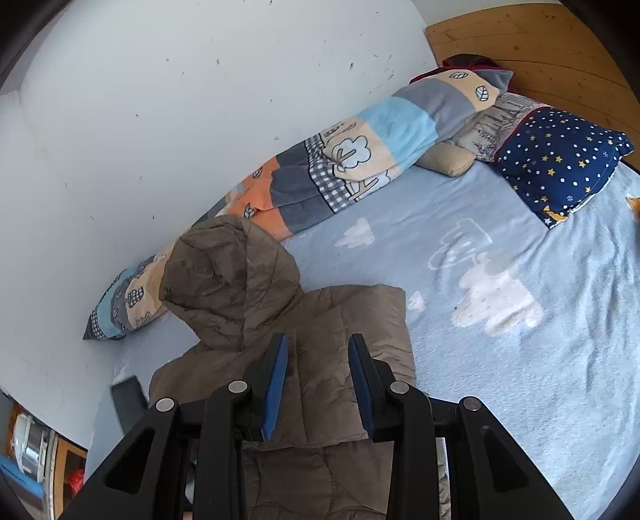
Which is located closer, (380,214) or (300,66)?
(380,214)

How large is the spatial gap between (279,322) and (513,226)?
0.429 metres

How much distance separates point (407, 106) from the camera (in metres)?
0.446

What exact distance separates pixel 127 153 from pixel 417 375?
4.447 ft

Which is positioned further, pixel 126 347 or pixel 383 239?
pixel 126 347

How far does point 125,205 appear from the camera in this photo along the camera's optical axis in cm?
96.3

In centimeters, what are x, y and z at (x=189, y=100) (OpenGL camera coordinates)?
(-52.8, 72.9, -73.3)

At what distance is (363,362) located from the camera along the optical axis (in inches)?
3.63

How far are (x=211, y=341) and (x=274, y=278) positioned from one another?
18.7 cm

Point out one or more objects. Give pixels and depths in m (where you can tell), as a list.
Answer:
- starry navy pillow (560,160)
- brown hooded jacket (288,340)
- light blue bed (520,360)
- patchwork blanket roll (340,172): 0.535 m

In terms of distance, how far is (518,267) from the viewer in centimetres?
25.9

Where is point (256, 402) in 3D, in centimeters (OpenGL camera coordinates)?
(-2.0, -4.3, -7.3)

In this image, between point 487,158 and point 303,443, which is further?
point 487,158

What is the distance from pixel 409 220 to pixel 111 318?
1.098 m

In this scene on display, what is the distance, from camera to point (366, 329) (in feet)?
0.885

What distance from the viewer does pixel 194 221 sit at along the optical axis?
1.084 meters

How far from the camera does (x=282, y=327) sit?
0.387m

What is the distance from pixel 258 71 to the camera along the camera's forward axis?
27.85 inches
